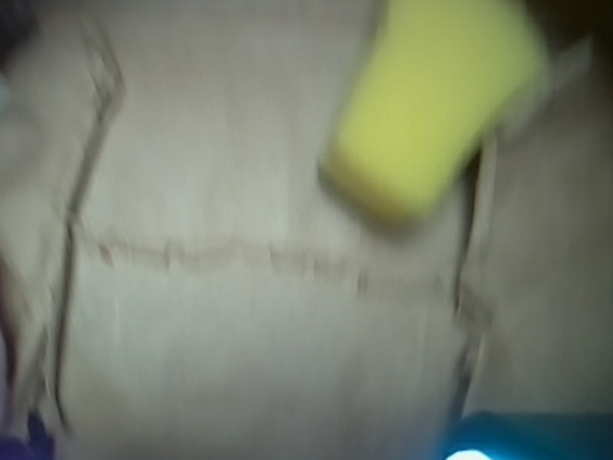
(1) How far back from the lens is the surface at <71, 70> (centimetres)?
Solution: 13.5
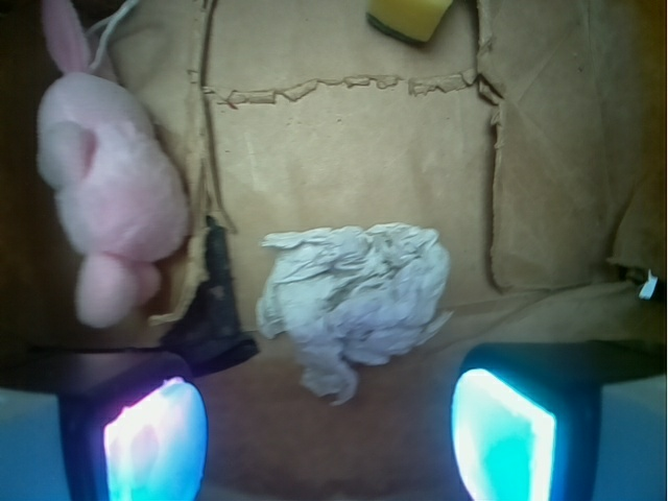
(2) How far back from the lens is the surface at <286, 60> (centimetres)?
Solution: 12.8
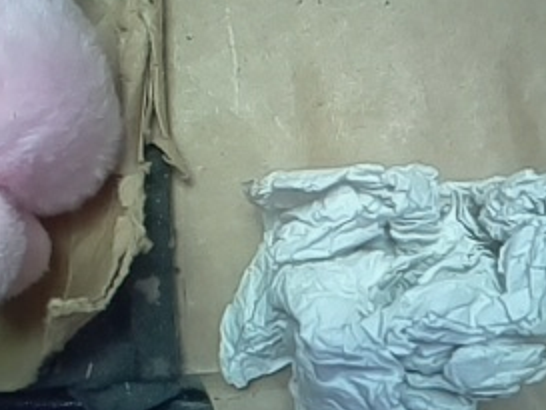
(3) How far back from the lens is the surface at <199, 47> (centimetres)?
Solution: 14.5
